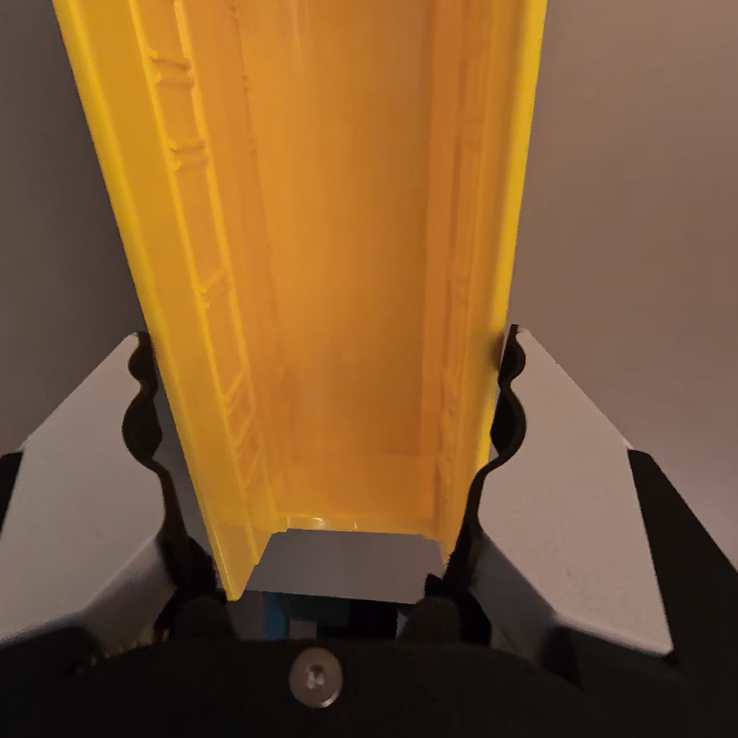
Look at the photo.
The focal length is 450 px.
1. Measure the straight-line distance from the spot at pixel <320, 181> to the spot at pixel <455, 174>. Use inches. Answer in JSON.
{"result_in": 2.8}
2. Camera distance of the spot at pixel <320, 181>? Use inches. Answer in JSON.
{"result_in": 7.8}
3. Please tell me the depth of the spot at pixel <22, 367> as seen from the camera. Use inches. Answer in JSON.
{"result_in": 11.5}
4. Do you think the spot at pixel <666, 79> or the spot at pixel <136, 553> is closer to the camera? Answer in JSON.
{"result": "spot at pixel <136, 553>"}
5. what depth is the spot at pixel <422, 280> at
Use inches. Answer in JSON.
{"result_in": 8.6}
